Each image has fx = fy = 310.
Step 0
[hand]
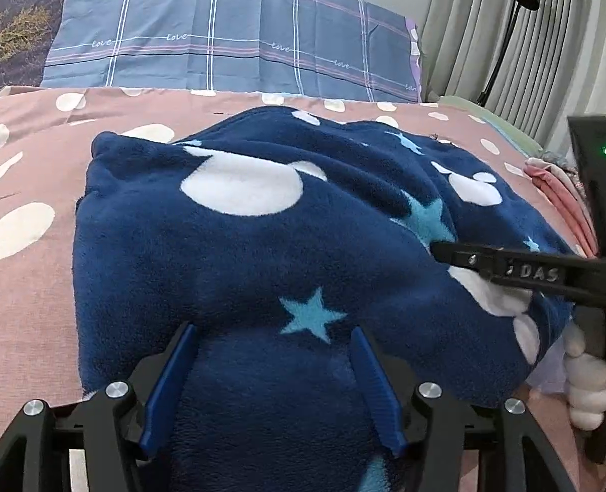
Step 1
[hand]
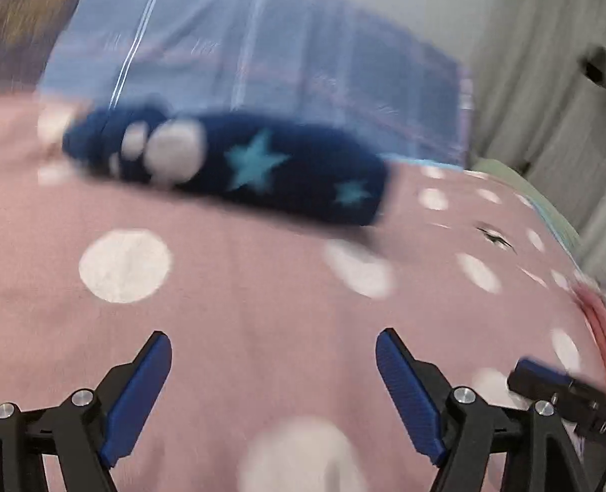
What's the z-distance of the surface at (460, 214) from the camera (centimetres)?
65.1

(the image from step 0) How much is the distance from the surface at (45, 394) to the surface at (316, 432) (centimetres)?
11.6

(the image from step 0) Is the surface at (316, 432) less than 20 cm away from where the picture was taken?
yes

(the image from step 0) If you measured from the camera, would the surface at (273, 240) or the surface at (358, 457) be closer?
surface at (358, 457)

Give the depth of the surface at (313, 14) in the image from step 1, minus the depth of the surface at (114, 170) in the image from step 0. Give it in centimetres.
61.2

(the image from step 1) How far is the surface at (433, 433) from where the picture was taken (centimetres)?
6.4

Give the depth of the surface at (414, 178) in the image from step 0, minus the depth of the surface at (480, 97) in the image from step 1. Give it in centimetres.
-104.1

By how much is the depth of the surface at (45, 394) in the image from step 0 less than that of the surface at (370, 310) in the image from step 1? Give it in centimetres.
13.4

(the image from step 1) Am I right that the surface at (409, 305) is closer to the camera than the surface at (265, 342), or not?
no

